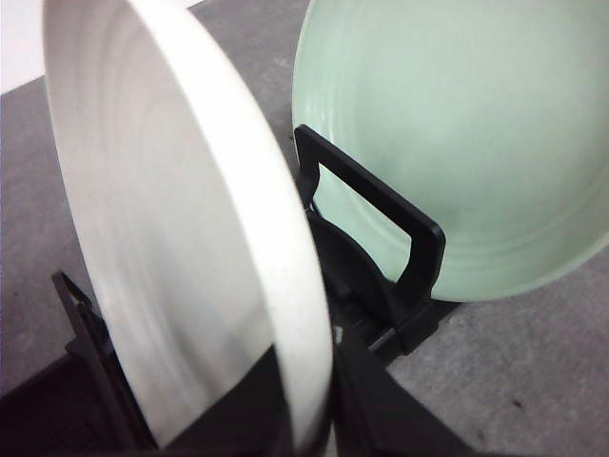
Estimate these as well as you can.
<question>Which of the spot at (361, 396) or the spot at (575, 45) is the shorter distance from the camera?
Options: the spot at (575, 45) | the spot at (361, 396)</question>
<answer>the spot at (361, 396)</answer>
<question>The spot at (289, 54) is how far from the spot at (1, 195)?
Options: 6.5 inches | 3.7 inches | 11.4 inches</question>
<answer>11.4 inches</answer>
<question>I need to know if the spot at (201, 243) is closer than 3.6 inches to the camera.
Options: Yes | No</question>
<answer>No</answer>
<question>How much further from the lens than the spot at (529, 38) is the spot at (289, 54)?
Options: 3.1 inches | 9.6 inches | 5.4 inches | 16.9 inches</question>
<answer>9.6 inches</answer>
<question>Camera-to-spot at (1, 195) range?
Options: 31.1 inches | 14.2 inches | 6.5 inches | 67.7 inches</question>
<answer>14.2 inches</answer>
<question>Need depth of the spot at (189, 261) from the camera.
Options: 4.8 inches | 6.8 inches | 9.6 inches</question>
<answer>6.8 inches</answer>
